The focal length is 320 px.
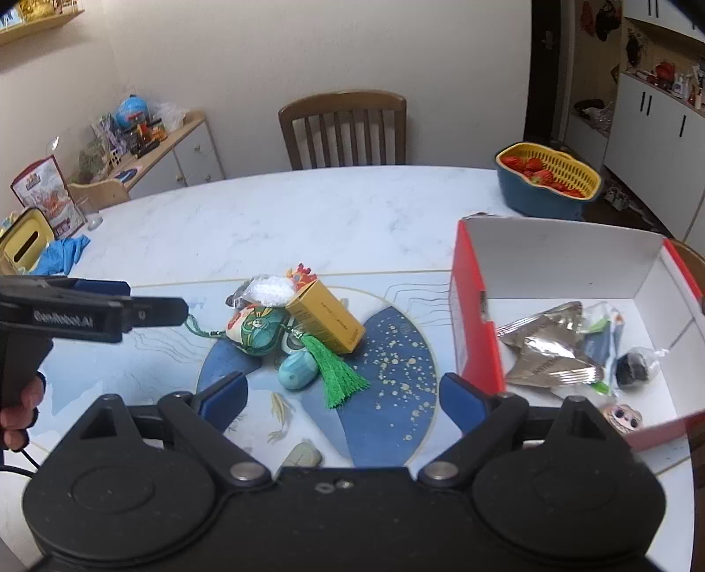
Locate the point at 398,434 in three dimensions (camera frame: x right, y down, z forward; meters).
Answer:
(0.047, 0.119, 0.270)

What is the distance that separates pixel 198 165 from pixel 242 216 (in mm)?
764

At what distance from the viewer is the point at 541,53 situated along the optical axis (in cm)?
185.4

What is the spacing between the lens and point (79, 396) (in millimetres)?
319

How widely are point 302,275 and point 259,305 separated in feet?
0.26

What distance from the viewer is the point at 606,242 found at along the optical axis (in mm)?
275

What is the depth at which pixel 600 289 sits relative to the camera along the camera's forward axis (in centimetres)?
32.1

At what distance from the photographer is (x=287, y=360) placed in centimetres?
30.4

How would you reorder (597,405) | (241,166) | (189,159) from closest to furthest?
(597,405) → (189,159) → (241,166)

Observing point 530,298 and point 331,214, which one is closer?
point 530,298

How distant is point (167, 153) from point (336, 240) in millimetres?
802

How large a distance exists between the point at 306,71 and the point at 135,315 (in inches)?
46.94

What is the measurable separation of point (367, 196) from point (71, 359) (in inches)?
21.66

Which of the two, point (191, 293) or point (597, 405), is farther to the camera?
point (191, 293)

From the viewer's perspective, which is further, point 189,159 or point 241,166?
point 241,166

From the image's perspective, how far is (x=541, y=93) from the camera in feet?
7.01

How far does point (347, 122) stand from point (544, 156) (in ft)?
2.73

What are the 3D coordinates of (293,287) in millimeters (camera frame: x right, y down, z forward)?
(-54, -13, 343)

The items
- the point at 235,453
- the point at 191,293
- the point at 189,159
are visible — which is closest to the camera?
the point at 235,453

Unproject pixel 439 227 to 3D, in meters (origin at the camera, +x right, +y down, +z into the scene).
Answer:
(0.137, -0.107, 0.458)

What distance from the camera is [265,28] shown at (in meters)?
0.85

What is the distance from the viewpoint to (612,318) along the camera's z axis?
248 millimetres

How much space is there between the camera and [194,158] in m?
1.05
